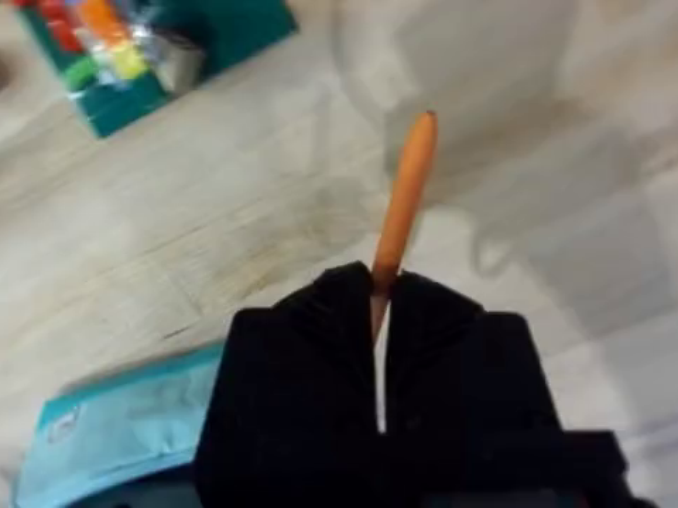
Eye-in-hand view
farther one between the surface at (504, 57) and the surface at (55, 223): The surface at (55, 223)
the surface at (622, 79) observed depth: 29 centimetres
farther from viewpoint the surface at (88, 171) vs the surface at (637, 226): The surface at (88, 171)
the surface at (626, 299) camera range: 34 centimetres
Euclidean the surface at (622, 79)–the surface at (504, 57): 7 centimetres
